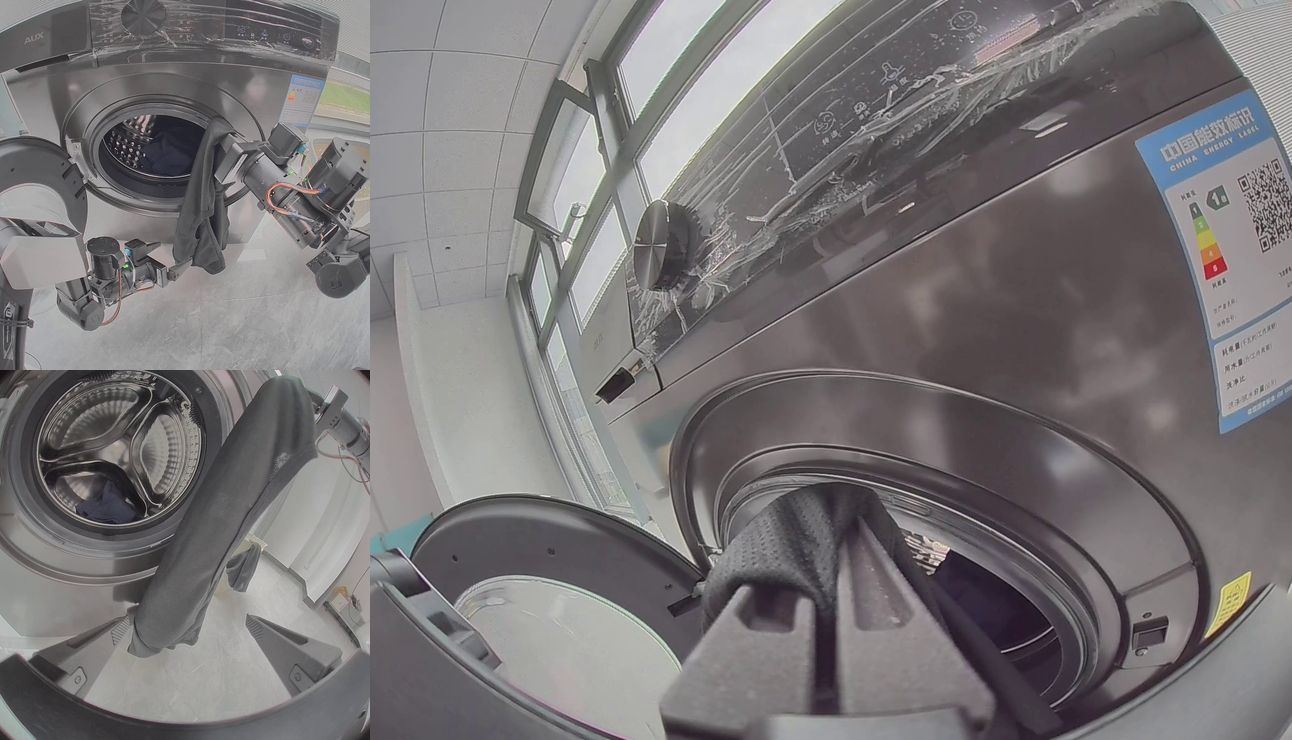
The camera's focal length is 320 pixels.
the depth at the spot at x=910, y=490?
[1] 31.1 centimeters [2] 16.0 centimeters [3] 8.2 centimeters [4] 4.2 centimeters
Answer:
2
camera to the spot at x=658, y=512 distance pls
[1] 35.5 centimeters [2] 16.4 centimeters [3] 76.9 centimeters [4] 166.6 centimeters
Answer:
1
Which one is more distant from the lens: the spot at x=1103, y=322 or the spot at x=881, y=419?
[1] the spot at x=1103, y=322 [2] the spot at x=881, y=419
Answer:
2
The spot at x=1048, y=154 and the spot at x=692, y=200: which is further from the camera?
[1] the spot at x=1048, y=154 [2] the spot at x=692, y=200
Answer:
2
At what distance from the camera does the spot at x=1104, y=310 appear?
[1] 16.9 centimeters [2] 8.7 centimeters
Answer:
2
